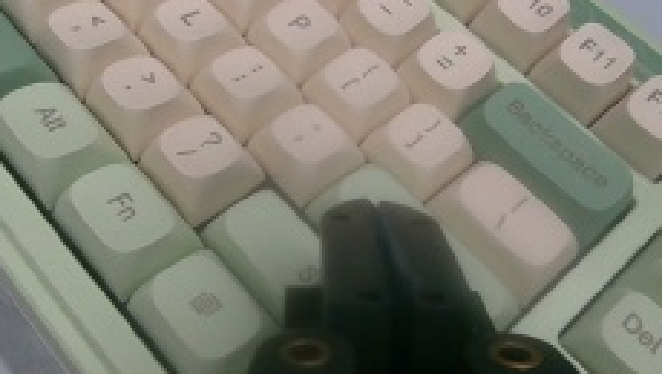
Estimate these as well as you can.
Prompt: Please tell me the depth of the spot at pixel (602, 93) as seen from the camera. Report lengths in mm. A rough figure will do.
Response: 139 millimetres.

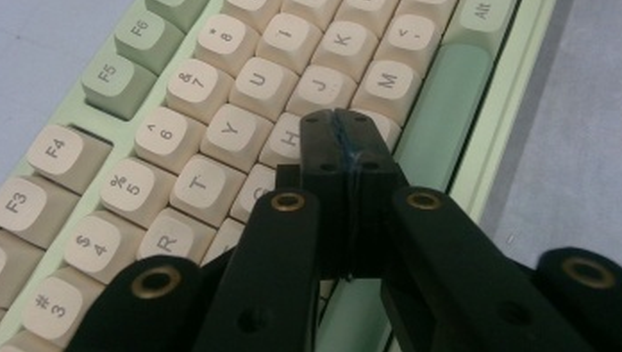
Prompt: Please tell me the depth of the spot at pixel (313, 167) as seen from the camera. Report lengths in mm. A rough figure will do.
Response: 85 millimetres.

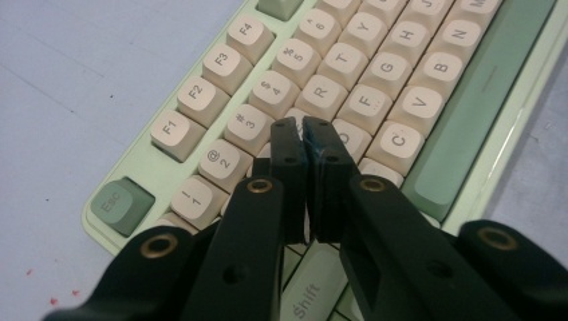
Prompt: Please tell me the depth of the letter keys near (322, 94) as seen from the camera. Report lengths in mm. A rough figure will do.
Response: 123 millimetres.

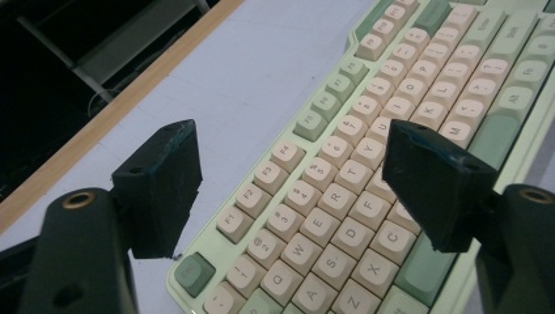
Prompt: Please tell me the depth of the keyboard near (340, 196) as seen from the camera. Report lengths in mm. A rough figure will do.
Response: 166 millimetres.

